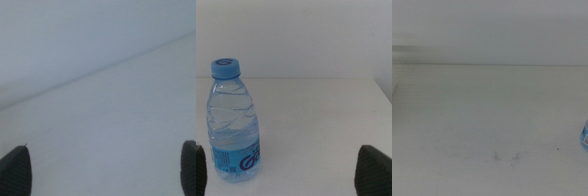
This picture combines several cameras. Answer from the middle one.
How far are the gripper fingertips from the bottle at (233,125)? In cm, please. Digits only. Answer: 17.4
